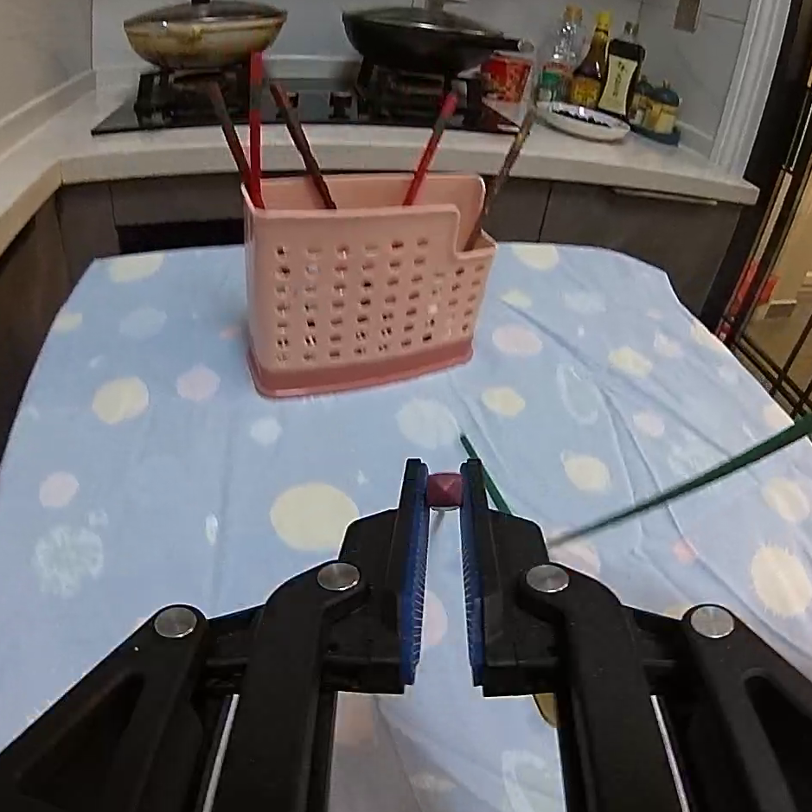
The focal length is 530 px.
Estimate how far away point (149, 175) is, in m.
0.65
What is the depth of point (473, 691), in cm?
22.8
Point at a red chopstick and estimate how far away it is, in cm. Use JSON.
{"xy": [449, 106], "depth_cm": 38.4}
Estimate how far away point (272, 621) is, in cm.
6.2
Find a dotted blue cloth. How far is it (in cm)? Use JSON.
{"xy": [150, 482], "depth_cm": 29.4}
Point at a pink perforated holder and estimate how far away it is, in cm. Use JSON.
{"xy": [367, 290], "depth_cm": 35.9}
